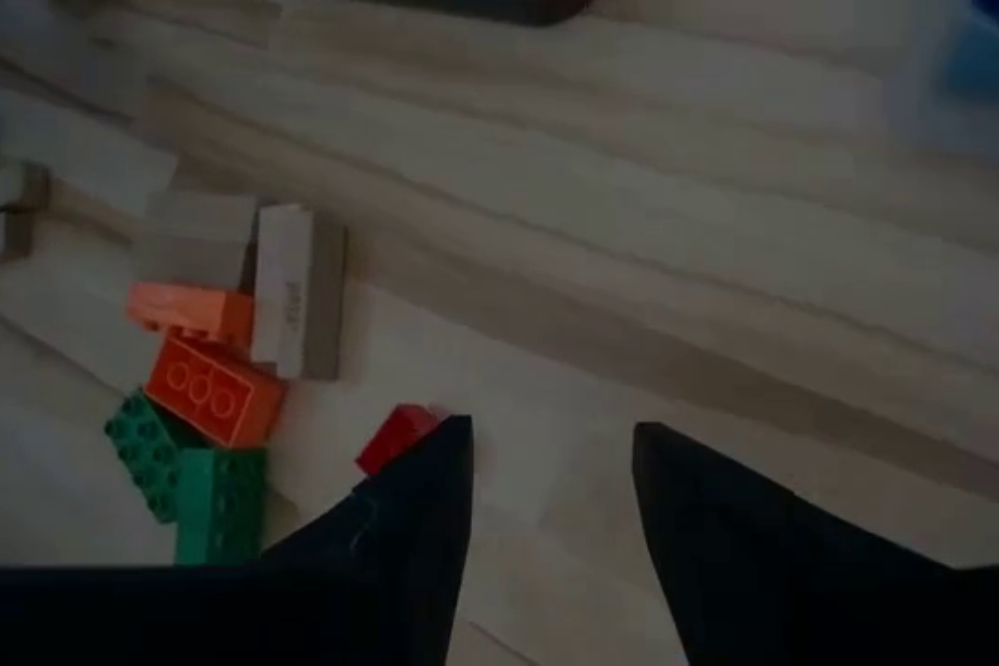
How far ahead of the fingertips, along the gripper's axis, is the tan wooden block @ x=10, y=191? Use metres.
0.279m.

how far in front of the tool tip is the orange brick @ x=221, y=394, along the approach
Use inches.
6.2in.

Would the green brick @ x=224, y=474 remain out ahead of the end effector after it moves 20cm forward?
Nope.

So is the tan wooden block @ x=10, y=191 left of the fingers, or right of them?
Left.

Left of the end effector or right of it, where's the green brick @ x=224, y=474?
Left.

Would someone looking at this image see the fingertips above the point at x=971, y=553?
Yep.

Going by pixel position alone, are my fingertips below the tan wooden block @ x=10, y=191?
Yep.

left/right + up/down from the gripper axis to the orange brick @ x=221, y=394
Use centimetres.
Left: 14.3cm, down: 6.9cm.

